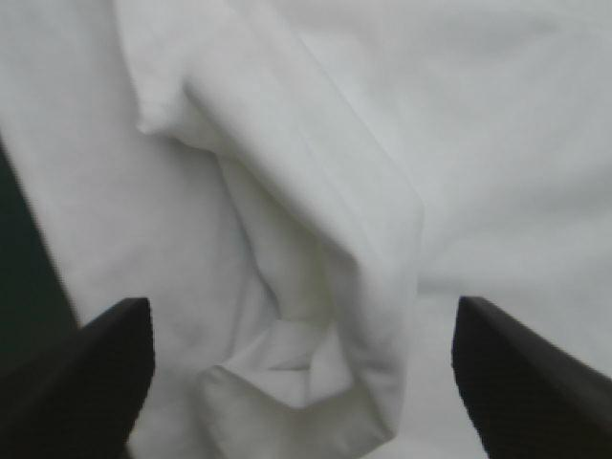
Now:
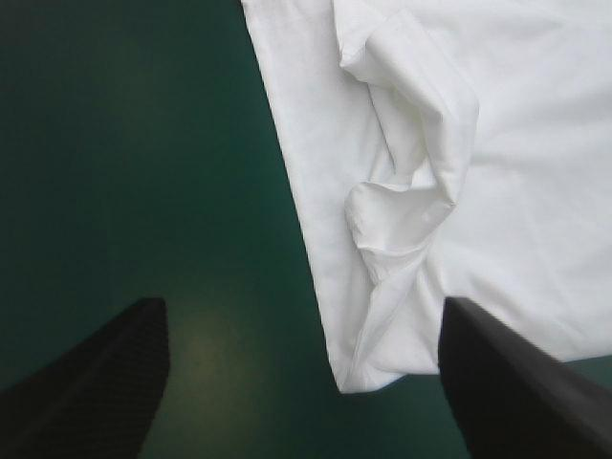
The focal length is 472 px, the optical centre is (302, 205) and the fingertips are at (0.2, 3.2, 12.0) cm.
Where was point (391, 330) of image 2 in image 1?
out of view
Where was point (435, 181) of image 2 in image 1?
[352, 378]
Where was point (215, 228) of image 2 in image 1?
out of view
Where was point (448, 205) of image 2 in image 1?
[381, 434]
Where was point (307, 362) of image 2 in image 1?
out of view
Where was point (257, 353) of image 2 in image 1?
out of view
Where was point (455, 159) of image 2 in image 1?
[390, 346]
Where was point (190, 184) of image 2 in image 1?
out of view
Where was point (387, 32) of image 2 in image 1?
[228, 63]
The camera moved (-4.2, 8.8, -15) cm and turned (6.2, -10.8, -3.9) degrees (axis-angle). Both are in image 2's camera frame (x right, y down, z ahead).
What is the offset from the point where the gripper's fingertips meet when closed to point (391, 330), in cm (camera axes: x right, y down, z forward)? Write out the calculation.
In image 1: out of view, so can't triangulate
Estimated depth ≈ 32.9 cm
Right of the camera = (x − centre x) × depth / focal length = (391 − 302) × 32.9 / 472 = 6.2 cm
Down from the camera = (y − centre y) × depth / focal length = (330 − 205) × 32.9 / 472 = 8.7 cm
Offset = (right, down, depth) − fingertips = (6.2, 8.7, 32.9) − (0.2, 3.2, 12.0) = (6.0, 5.5, 20.9) cm
If I closed now, would that point be between the fingertips? no
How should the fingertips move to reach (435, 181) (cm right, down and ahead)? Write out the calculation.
In image 1: (352, 378)
Lens distortion: small
Without the rotation = (352, 378) rotated by (-6.2, 10.8, 3.9) degrees = (435, 453)
Shift in y = 453 − 181 = 272 px
Pixels from centre = 453 − 205 = 248 px
Depth = (focal length × move down − pixels from centre × move ahead) / shift = (472 × 8.8 − 248 × (-15)) / 272 = (4153.6 − (-3720)) / 272 = 7873.6 / 272 = 28.9 cm
Right of the camera = (x − centre x) × depth / focal length = (435 − 302) × 28.9 / 472 = 8.1 cm
Down from the camera = (y − centre y) × depth / focal length = (181 − 205) × 28.9 / 472 = -1.5 cm
Offset = (right, down, depth) − fingertips = (8.1, -1.5, 28.9) − (0.2, 3.2, 12.0) = (7.9, -4.7, 16.9) cm
If I closed now, would that point be between the fingertips? no
